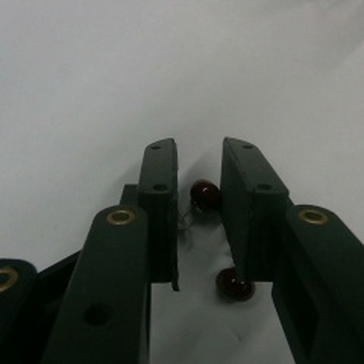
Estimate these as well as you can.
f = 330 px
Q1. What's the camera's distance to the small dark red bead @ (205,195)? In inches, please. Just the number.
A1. 3.8

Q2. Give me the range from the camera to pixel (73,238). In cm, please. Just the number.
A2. 11.1

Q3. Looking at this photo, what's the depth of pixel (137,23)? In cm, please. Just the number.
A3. 13.7

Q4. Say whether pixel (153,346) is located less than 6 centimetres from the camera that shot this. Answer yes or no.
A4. no

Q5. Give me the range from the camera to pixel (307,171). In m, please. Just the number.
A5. 0.114

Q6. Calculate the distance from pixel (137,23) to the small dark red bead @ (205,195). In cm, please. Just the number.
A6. 8.5

